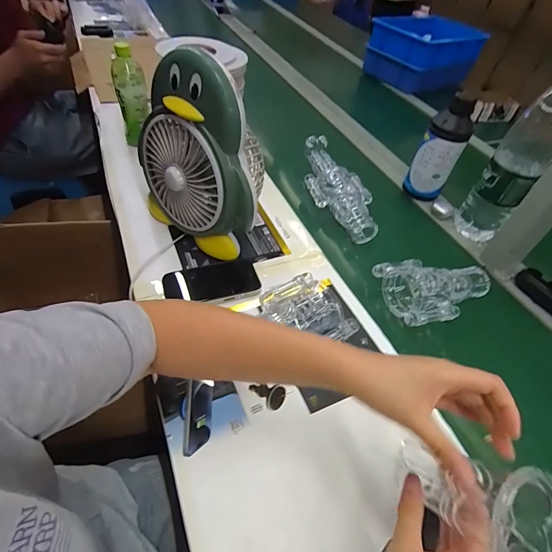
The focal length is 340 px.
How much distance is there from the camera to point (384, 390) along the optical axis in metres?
0.274

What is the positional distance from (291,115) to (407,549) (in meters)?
1.177

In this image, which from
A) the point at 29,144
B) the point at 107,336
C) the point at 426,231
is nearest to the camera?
the point at 107,336

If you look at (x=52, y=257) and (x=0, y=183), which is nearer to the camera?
(x=52, y=257)

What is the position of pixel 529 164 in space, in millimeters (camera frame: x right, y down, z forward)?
(460, -202, 625)

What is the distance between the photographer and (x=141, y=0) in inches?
60.43

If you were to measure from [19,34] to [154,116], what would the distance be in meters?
0.763

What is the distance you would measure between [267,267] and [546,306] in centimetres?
51.0

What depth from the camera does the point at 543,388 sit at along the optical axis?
72.6 cm

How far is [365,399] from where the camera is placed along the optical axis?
283 mm

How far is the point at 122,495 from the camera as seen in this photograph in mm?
474

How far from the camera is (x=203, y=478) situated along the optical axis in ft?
1.284

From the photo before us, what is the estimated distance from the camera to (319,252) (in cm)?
64.1

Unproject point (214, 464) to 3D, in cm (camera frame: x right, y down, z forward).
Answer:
(-7.1, 21.9, 40.0)

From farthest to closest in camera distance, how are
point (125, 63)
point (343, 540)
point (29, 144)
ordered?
point (29, 144) > point (125, 63) > point (343, 540)

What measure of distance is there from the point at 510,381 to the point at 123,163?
1048 mm

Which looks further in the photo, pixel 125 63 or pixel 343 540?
pixel 125 63

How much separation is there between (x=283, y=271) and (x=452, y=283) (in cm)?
28.4

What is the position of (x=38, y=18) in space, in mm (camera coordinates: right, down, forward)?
(-653, -707, 948)

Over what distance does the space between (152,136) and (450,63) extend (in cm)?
121.6

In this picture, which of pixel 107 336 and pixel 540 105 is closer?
pixel 107 336

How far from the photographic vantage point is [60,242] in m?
0.858

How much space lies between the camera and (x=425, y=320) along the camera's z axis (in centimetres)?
53.5
